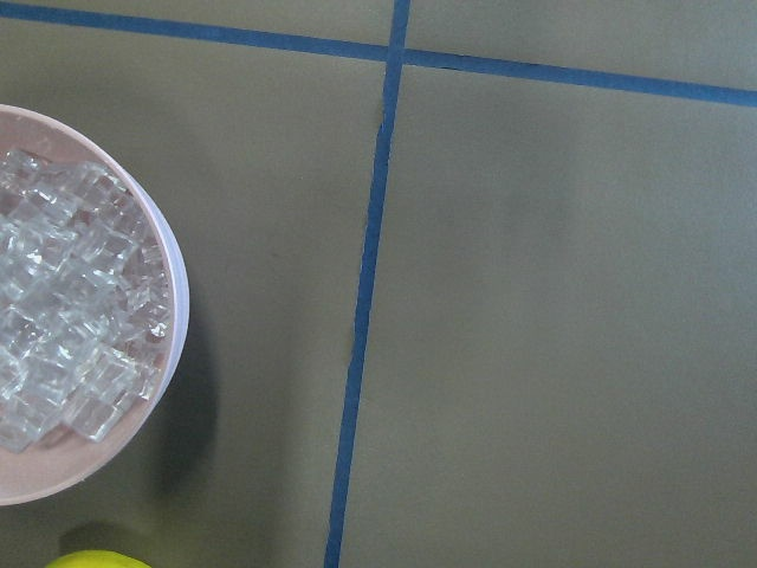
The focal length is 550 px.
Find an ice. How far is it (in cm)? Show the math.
Location: (85, 298)
Edges: (85, 162), (85, 437)
Span in pixels = 437 - 162 = 275 px
Real span ≈ 15.8 cm
Distance = focal length × real span / span in pixels = 550 × 15.8 / 275 = 31.6 cm
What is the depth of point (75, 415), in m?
0.317
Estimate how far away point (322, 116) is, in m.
0.360
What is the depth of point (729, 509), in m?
0.368
